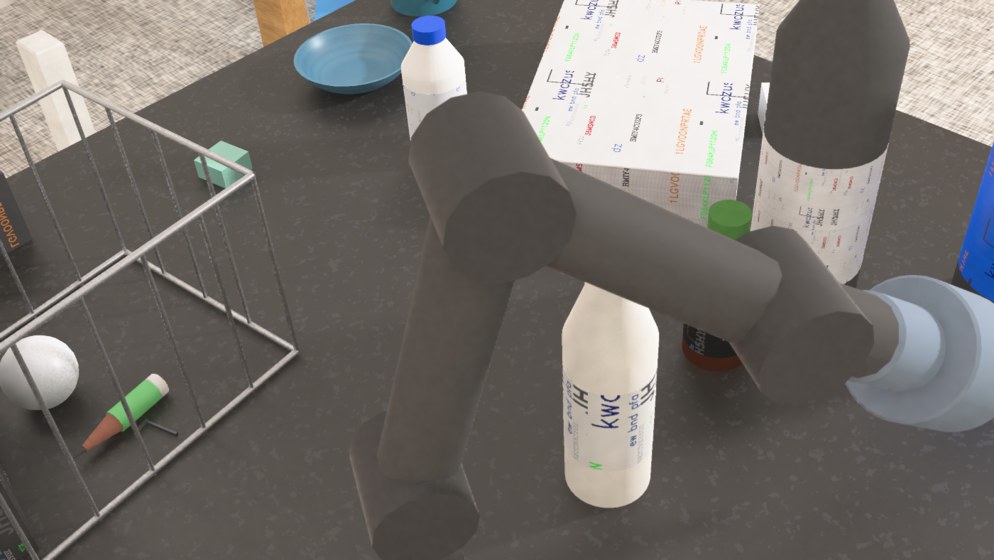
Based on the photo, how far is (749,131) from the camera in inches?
42.29

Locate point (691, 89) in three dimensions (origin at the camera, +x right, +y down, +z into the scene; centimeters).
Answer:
(18.0, -17.7, 102.7)

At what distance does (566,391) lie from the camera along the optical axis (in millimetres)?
708

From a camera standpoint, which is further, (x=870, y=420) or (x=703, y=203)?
(x=703, y=203)

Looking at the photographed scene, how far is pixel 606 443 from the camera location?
71.2 cm

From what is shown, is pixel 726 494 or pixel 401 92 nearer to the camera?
pixel 726 494

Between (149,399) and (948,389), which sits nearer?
(948,389)

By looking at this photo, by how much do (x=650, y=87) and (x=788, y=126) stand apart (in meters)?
0.281

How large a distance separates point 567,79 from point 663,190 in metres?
0.170

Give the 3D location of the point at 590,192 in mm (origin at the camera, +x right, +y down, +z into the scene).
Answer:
(40, -37, 474)

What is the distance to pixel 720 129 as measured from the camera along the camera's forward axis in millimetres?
977

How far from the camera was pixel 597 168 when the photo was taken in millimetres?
951

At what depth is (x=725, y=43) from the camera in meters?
1.083

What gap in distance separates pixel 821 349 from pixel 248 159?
70.0 cm

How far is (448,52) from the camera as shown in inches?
39.31

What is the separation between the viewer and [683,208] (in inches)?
37.75

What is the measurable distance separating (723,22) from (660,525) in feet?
1.883
